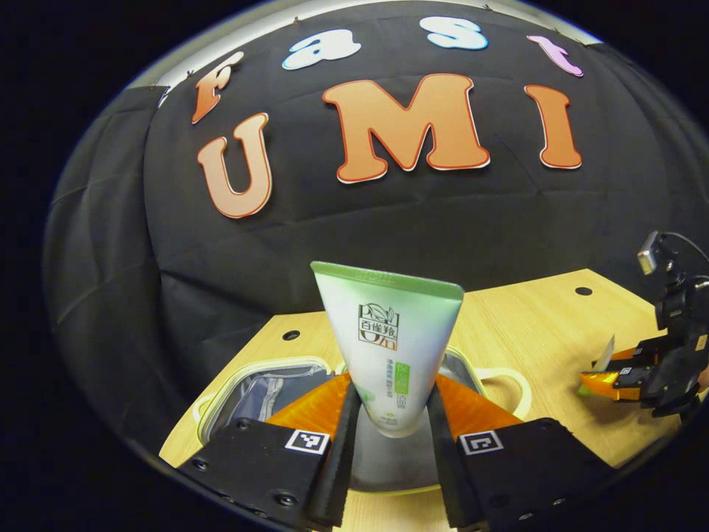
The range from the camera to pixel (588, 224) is 18.1 inches.
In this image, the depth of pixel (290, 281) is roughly 27.5 inches.
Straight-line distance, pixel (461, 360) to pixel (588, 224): 26.2 inches.
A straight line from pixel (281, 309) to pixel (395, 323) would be 28.7 inches long.
